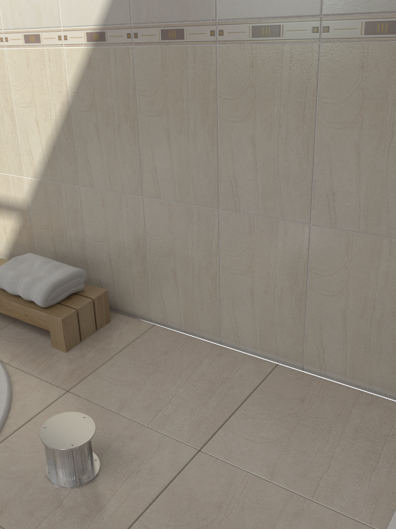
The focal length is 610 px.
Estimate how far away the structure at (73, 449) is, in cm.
164.3
